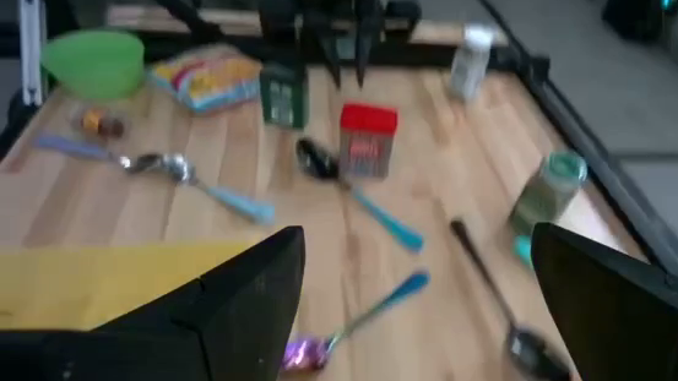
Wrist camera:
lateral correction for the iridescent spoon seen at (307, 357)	Left.
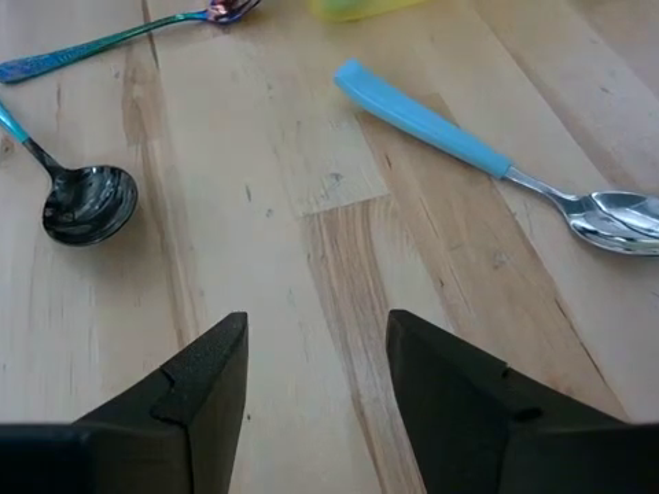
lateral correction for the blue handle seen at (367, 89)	Right.
